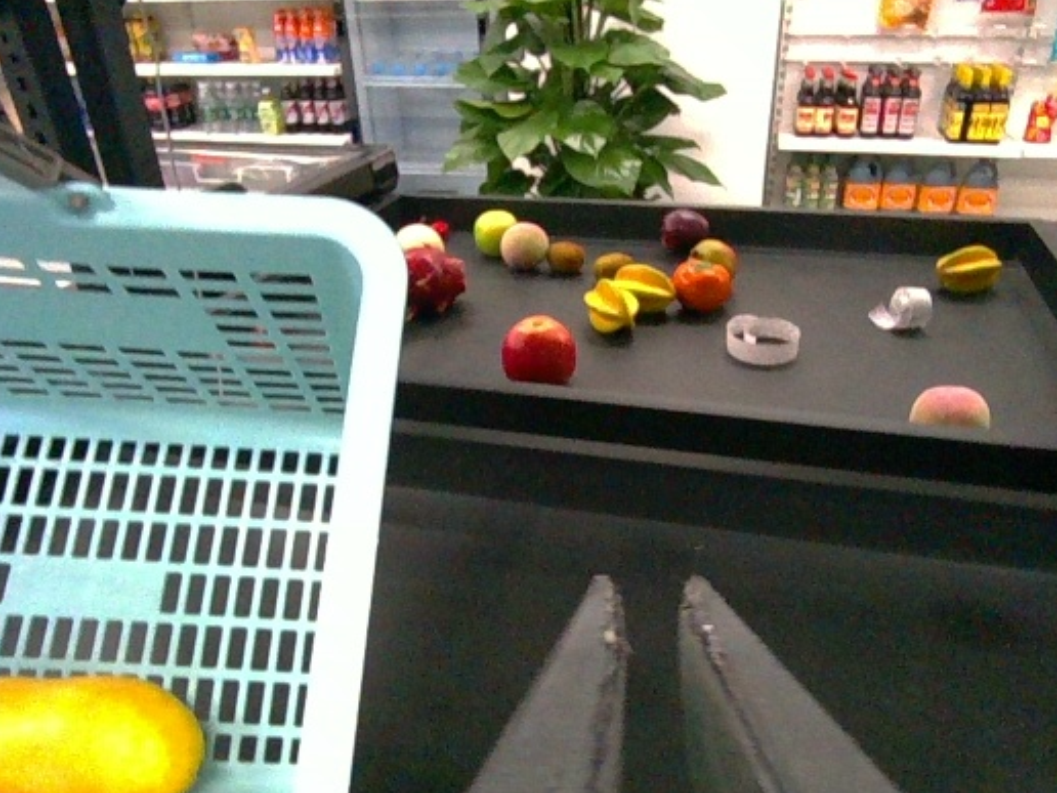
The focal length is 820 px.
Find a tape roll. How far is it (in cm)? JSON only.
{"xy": [765, 339], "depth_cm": 109.8}
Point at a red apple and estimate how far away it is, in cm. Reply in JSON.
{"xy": [537, 351], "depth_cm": 98.8}
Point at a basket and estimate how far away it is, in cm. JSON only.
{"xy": [154, 425], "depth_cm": 50.1}
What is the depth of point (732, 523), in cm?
77.6
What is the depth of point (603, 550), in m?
0.75
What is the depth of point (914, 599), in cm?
69.0
